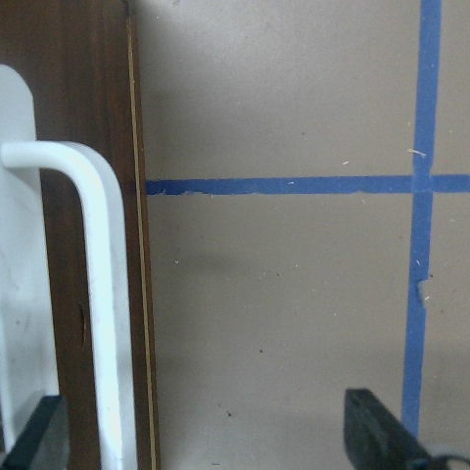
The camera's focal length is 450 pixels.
In this image, is the handle at x=8, y=157 less than 3 inches from the tips of the fingers? Answer yes or no.
no

